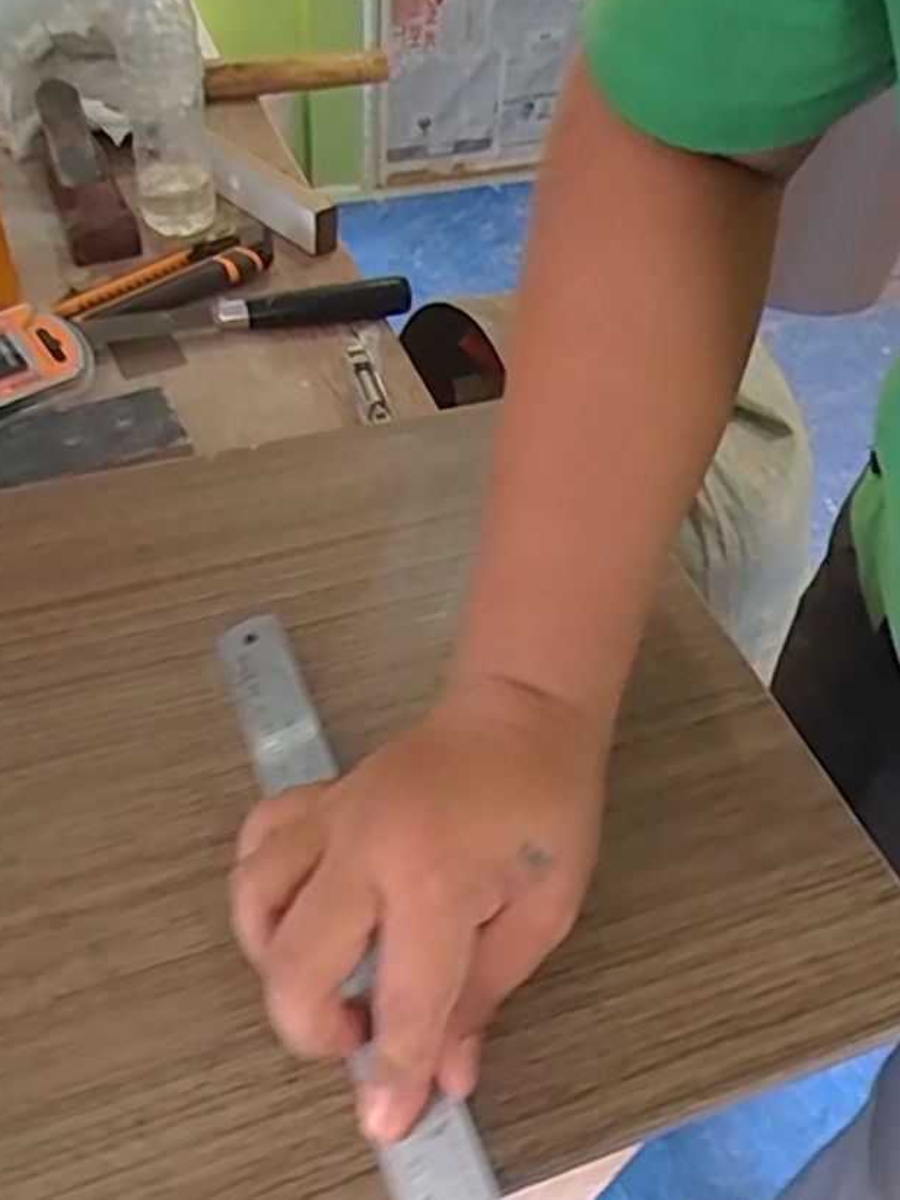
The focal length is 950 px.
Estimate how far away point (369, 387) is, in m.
0.555
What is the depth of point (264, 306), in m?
0.603
